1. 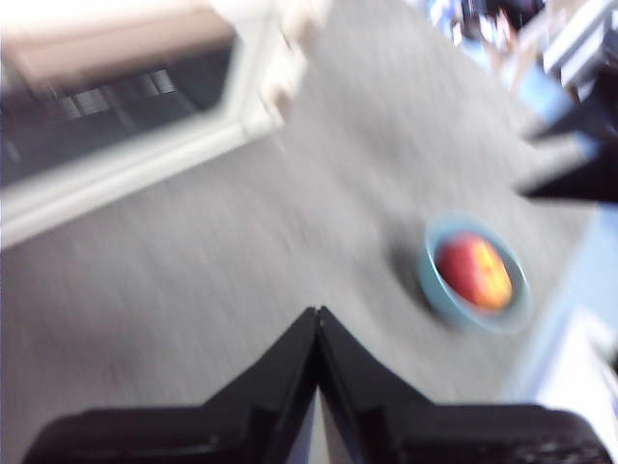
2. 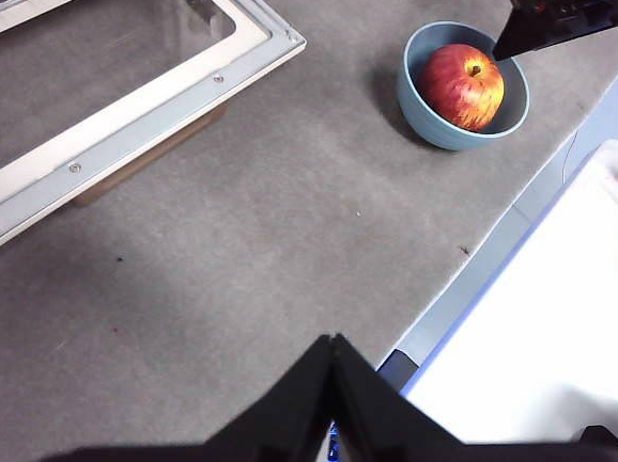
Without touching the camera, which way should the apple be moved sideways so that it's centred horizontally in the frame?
left

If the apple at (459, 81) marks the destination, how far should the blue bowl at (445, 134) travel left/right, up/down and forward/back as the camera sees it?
right 0.8 cm, up 4.1 cm, back 1.2 cm

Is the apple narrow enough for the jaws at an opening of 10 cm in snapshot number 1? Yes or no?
yes

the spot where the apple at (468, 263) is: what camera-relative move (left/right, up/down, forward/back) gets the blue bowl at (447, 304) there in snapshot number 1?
right 2.0 cm, up 4.1 cm, back 0.3 cm

